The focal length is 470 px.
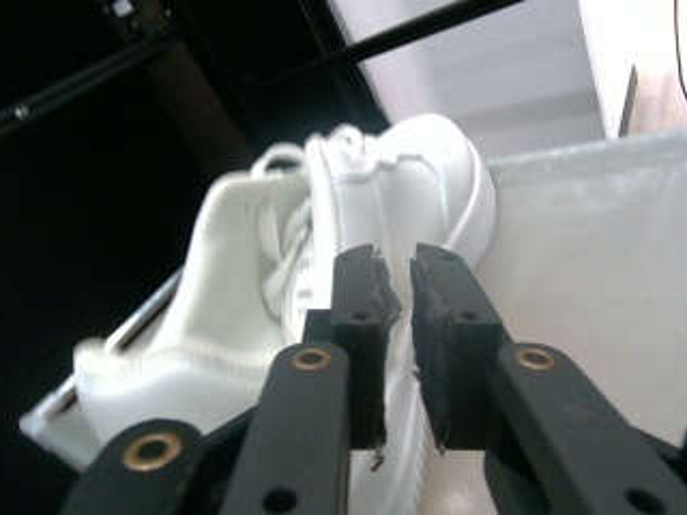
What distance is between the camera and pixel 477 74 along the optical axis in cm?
152.2

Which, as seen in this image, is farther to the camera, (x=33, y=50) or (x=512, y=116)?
(x=512, y=116)

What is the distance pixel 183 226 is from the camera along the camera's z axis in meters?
1.346

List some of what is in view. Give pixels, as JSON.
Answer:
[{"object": "sneaker", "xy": [256, 267]}]

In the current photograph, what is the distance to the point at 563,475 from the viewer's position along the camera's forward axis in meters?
0.052

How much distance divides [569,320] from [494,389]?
0.136 metres

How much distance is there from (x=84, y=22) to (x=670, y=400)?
54.16 inches

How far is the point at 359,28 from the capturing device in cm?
142.3

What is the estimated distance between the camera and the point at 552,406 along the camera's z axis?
61 mm

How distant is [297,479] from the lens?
2.02 inches

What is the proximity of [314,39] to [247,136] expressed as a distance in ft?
1.189

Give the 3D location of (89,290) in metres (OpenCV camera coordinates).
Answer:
(-0.623, 0.082, 1.156)

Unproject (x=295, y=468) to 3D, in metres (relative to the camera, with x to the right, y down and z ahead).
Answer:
(-0.005, 0.024, 0.053)

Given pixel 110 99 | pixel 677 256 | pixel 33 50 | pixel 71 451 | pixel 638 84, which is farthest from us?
pixel 638 84

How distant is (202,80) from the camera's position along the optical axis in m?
1.343

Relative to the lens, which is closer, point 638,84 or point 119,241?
point 119,241

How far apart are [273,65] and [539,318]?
127.0cm

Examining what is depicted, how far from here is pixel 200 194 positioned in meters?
1.402
